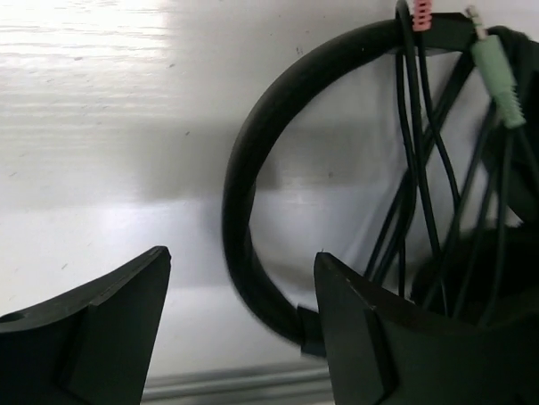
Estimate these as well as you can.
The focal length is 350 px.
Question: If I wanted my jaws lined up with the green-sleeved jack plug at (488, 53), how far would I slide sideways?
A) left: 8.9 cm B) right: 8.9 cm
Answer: B

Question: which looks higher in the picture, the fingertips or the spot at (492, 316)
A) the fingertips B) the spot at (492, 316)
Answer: A

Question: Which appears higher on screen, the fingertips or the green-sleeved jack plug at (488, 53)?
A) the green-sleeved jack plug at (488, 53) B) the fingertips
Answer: A

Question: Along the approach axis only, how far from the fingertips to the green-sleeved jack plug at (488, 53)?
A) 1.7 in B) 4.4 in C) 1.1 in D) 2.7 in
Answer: A

